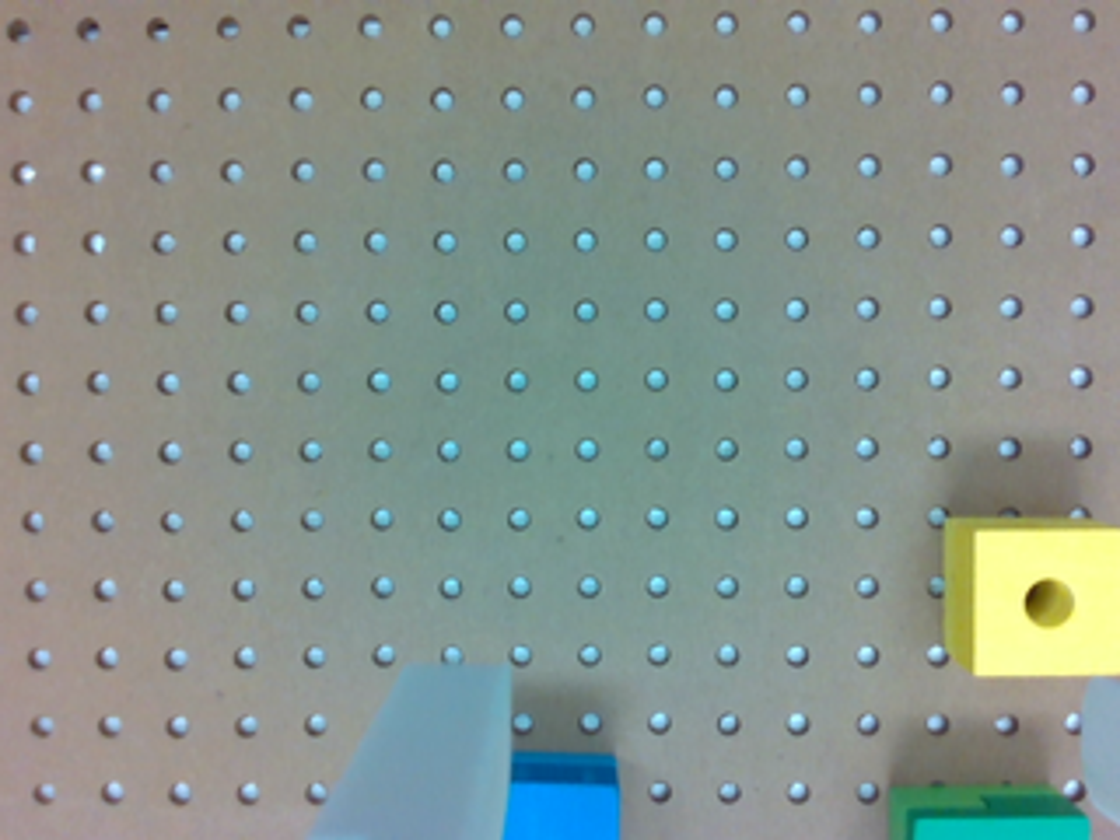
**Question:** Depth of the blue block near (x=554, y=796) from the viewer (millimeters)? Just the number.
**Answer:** 366

